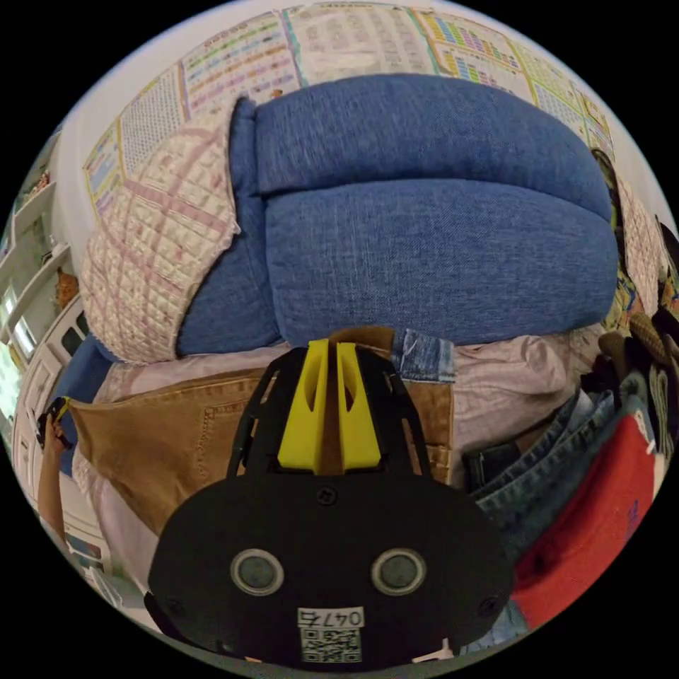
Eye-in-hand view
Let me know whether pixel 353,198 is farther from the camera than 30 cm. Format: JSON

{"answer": true}

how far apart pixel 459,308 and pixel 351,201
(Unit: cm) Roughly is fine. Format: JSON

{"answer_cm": 44}

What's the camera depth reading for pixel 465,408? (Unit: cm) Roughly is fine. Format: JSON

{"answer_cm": 55}

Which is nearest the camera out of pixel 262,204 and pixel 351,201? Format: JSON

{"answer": "pixel 351,201"}

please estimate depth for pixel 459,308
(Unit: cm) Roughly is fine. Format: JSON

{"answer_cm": 53}

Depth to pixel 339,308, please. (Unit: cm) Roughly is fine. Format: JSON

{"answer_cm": 58}

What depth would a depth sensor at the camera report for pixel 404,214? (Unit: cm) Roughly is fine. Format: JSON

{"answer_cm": 46}

